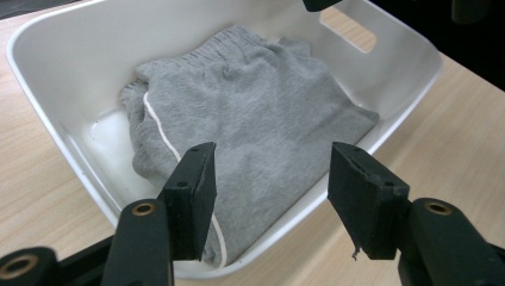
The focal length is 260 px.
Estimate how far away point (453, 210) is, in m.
0.064
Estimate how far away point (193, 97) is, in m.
0.200
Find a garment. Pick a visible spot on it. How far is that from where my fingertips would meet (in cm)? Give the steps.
Where the fingertips would meet: pixel (274, 160), depth ~ 11.4 cm
Garment: pixel (256, 101), depth ~ 23.2 cm
Forward = object depth - fingertip depth = 23.2 - 11.4 = 11.8 cm
Right of the fingertips ~ -0.6 cm
Down from the fingertips ~ -4.5 cm
Distance = sqrt(forward**2 + right**2 + down**2) = sqrt(11.8**2 + (-0.6)**2 + (-4.5)**2) = 12.6 cm
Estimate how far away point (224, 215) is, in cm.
14.1
